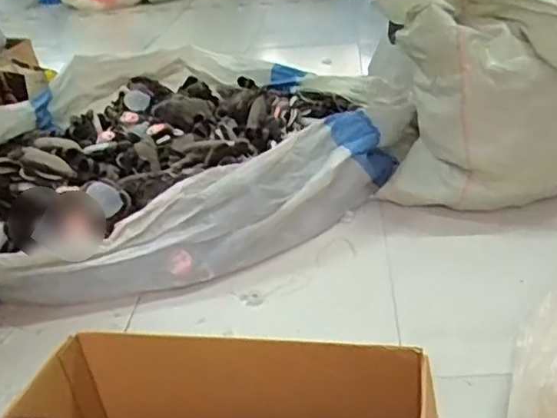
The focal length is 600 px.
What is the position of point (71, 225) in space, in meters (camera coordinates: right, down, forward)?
(-0.461, 0.037, 1.384)

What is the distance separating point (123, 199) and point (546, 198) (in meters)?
1.109

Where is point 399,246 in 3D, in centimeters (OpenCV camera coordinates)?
(29.1, 9.0, 142.6)

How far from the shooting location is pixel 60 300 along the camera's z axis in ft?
4.550

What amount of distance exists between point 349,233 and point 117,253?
1.858 ft

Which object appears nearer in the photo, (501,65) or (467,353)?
(467,353)

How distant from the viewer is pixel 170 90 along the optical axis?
2039 mm

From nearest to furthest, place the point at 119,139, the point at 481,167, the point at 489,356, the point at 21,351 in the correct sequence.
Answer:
the point at 489,356 < the point at 21,351 < the point at 481,167 < the point at 119,139

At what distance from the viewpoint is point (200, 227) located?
139.3 centimetres

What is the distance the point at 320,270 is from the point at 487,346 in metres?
0.436

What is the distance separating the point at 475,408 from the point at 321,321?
388 millimetres

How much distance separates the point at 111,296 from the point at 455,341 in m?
0.760

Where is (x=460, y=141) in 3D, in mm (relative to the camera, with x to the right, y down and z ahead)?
(441, -163, 1425)

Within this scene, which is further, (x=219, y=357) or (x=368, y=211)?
(x=368, y=211)

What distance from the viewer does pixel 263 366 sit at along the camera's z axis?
87.6 cm

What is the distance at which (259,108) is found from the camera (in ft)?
5.733

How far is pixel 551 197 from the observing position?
159.2 cm

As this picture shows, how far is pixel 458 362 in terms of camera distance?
3.787 ft

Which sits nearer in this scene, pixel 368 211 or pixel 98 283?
pixel 98 283

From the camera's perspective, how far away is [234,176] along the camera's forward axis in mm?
1344

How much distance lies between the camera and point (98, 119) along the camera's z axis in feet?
5.993

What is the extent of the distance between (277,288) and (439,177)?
1.645 ft

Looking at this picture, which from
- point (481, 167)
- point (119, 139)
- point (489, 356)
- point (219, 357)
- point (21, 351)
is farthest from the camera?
point (119, 139)
